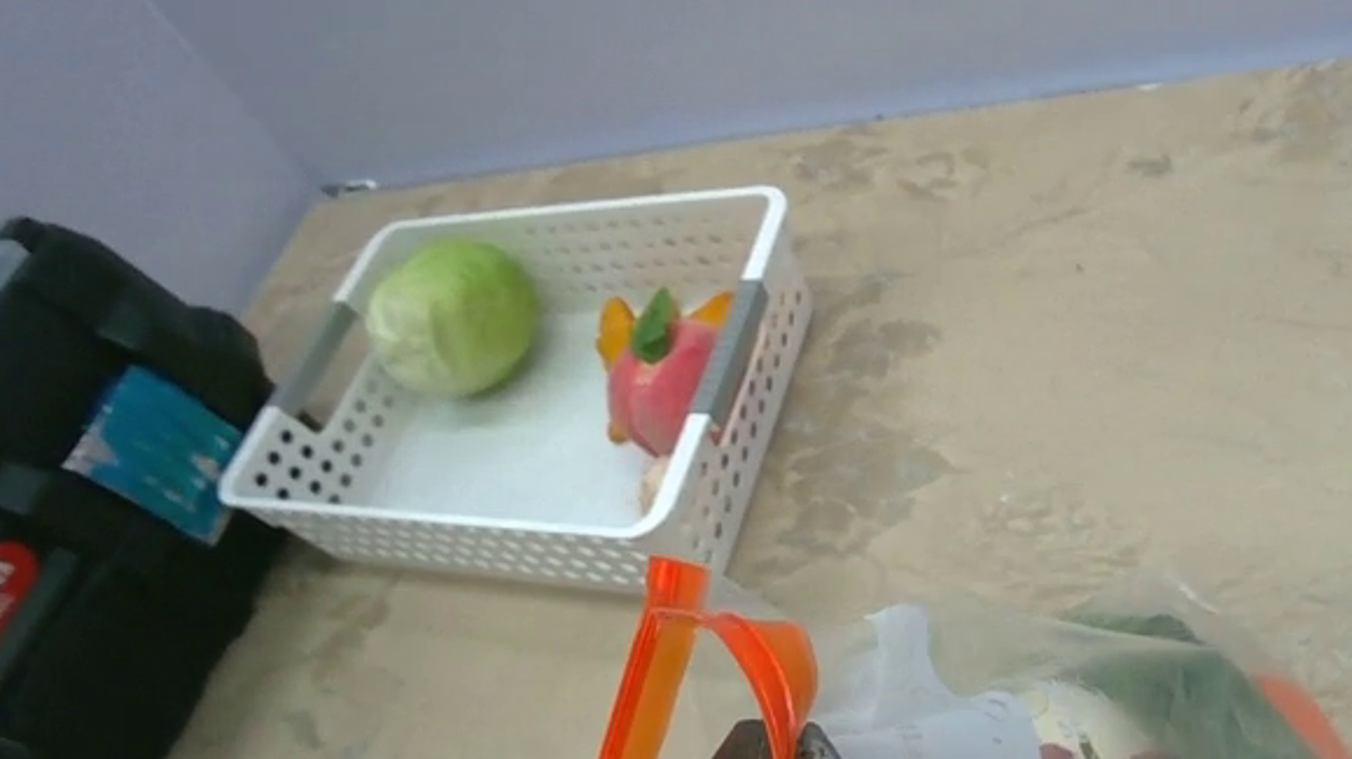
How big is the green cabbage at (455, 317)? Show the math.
Physical size ~ 9.6 cm
Endpoints: (395, 378), (514, 260)
Size in the image = sqrt((514 - 395)**2 + (378 - 260)**2) = 168 px
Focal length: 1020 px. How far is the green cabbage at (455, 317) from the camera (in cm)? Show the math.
Distance from the camera = focal length * physical size / size in the image = 1020 * 9.6 / 168 = 58.3 cm
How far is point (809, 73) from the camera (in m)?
0.666
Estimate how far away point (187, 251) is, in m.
0.802
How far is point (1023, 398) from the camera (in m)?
0.498
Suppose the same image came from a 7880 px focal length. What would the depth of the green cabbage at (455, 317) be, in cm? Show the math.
Distance from the camera = focal length * physical size / size in the image = 7880 * 9.6 / 168 = 450.3 cm
